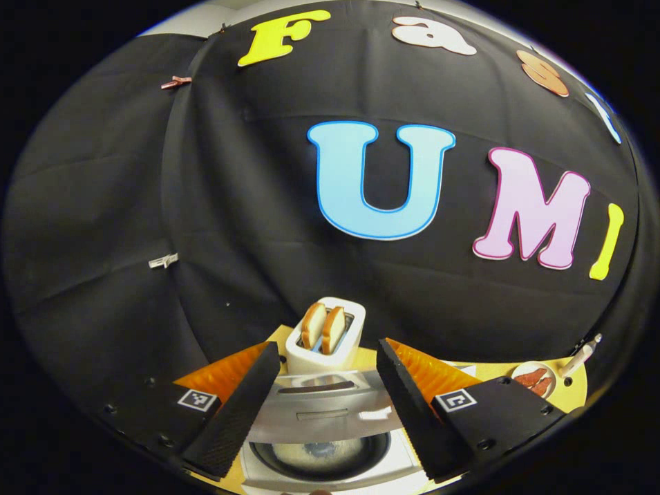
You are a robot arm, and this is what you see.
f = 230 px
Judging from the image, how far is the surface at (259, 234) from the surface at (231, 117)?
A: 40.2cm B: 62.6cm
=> A: 40.2cm
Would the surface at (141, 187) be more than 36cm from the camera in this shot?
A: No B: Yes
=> B: Yes
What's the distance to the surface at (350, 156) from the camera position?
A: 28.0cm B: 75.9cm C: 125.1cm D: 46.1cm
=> D: 46.1cm
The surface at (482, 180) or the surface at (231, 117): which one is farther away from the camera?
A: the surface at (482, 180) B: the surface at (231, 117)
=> B: the surface at (231, 117)
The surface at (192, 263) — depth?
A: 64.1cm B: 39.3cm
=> A: 64.1cm
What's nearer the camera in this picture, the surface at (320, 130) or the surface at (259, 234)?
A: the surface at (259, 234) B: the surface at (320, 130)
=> B: the surface at (320, 130)
